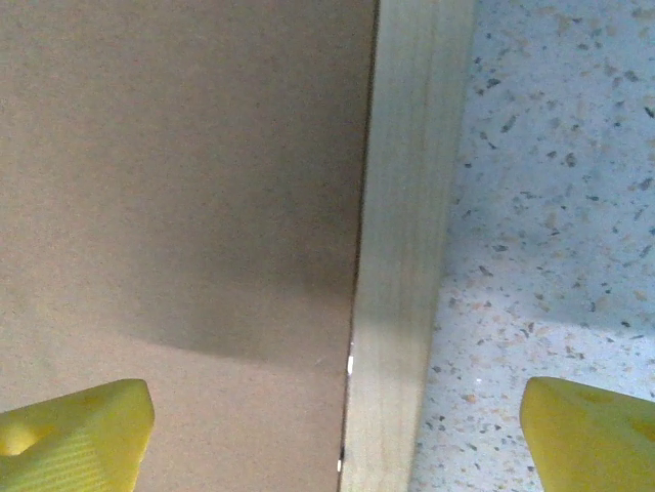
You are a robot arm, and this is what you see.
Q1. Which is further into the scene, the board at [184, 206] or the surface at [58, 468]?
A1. board at [184, 206]

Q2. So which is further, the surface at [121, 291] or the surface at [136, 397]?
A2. surface at [121, 291]

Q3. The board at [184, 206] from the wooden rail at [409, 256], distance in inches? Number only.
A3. 2.7

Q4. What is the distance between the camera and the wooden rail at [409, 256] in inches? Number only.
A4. 4.2

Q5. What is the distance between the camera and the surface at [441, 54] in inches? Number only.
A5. 3.6

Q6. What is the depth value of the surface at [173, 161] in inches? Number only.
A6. 4.6

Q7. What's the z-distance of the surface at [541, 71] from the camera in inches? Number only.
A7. 3.7

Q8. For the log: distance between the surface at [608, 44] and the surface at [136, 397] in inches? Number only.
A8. 5.2

